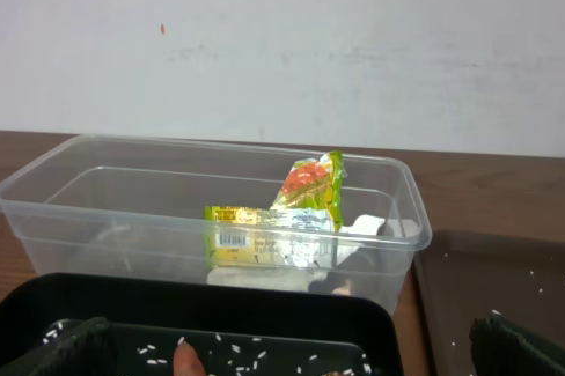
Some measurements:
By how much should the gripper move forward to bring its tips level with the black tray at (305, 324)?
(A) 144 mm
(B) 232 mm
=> A
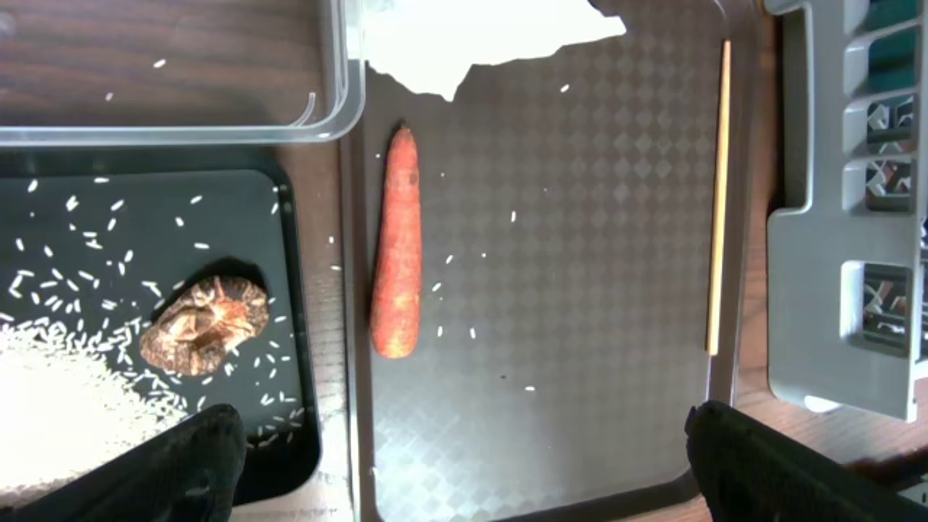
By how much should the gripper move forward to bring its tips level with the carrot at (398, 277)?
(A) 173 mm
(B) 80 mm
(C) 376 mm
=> A
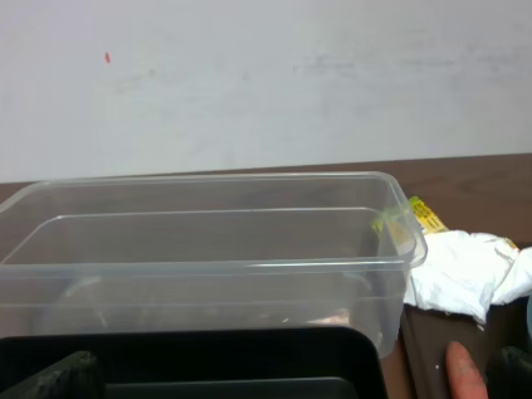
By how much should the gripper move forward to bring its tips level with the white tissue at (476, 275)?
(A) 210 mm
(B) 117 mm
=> A
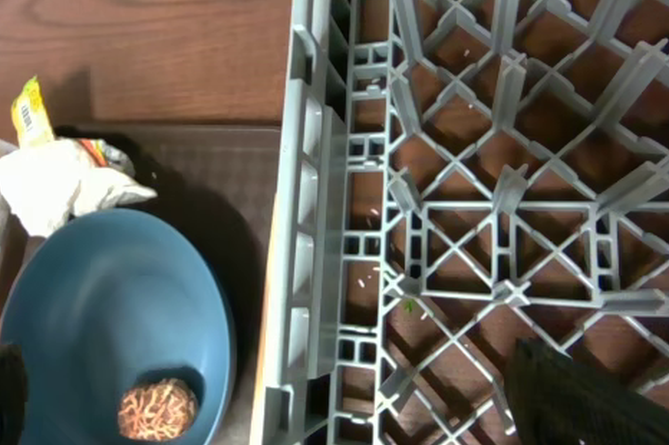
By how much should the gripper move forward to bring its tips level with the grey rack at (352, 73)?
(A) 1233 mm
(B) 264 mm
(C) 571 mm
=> B
